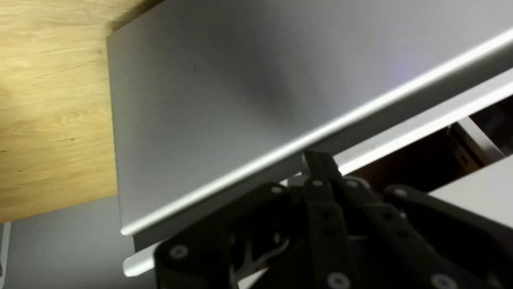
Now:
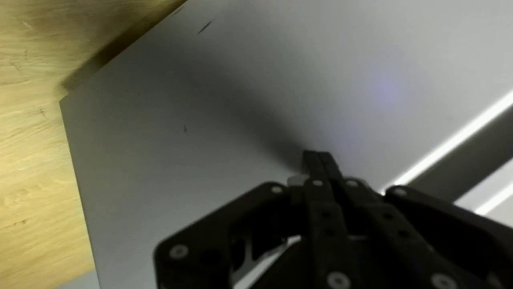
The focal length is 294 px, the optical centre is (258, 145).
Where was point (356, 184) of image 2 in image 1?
on the gripper
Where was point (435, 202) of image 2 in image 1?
on the gripper
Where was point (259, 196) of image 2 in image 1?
on the gripper
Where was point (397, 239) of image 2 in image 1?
on the gripper
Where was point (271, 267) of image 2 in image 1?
on the gripper
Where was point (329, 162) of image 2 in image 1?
on the gripper
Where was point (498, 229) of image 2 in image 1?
on the gripper
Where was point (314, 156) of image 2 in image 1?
on the gripper
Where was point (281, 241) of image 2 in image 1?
on the gripper
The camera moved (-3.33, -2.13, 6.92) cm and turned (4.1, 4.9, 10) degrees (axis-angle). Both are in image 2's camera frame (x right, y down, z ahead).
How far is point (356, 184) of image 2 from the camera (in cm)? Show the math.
Match in image 1: it moves with the camera, so can't triangulate
Estimated depth ≈ 12.9 cm
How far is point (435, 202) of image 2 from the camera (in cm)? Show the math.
Match in image 1: it moves with the camera, so can't triangulate
Estimated depth ≈ 11.3 cm
